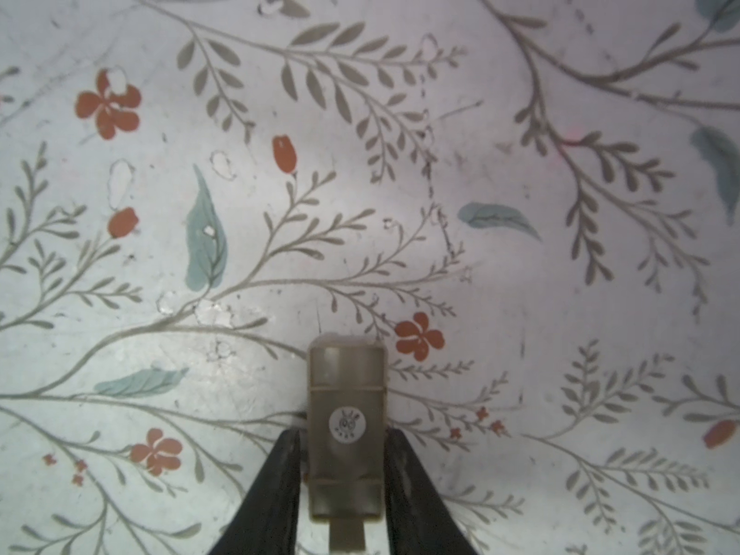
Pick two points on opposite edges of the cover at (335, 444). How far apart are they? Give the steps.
Physical size: about 2.1 cm
Endpoints: (308, 444), (383, 444)
Size in pixels = 383 - 308 = 75 px
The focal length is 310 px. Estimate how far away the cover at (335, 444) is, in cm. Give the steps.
Depth = focal length * physical size / size in pixels = 310 * 2.1 / 75 = 8.7 cm
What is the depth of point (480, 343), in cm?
9.4
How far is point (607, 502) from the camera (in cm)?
10.2
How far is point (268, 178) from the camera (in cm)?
8.7
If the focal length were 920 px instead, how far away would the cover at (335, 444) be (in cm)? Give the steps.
Depth = focal length * physical size / size in pixels = 920 * 2.1 / 75 = 25.8 cm
